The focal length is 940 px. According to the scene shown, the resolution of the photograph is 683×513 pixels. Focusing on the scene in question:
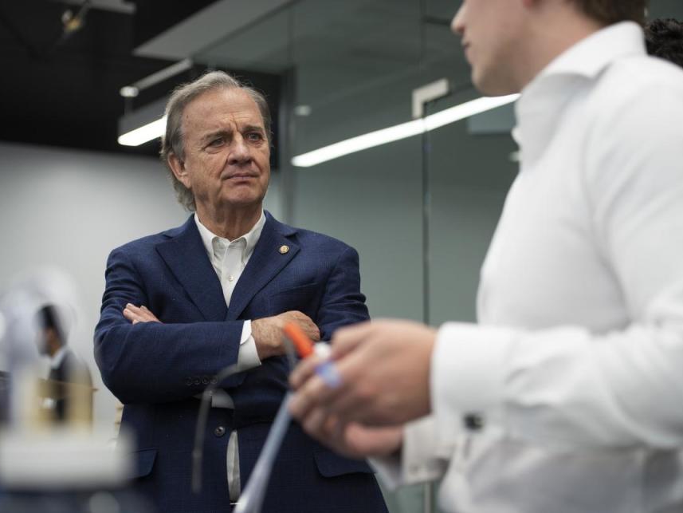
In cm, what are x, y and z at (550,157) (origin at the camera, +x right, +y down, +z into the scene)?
(25, -12, 115)

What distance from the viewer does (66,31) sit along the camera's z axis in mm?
8351

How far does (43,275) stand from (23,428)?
19 cm

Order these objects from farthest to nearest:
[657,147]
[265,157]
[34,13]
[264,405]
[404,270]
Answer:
[34,13] → [404,270] → [265,157] → [264,405] → [657,147]

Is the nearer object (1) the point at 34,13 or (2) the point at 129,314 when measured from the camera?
(2) the point at 129,314

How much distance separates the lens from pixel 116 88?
9647 millimetres

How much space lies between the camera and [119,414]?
654 cm

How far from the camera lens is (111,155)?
455 inches

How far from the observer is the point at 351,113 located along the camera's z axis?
584 centimetres

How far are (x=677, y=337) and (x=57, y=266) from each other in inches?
427

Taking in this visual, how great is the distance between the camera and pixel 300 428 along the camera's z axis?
238cm

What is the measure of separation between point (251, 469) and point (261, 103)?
3.87 ft

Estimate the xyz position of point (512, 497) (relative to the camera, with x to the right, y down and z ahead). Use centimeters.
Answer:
(20, 28, 109)

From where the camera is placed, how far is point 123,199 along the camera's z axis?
11649mm

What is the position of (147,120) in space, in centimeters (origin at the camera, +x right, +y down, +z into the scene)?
(-178, -125, 868)

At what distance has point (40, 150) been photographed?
442 inches

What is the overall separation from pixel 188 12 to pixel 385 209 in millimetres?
2671

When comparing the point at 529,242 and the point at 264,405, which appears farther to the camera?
the point at 264,405

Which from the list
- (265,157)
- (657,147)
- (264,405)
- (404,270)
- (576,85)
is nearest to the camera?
(657,147)

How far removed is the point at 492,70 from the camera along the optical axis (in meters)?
1.28

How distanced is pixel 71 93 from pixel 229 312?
775 centimetres

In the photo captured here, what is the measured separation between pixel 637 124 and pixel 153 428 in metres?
1.68

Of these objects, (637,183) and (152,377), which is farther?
(152,377)
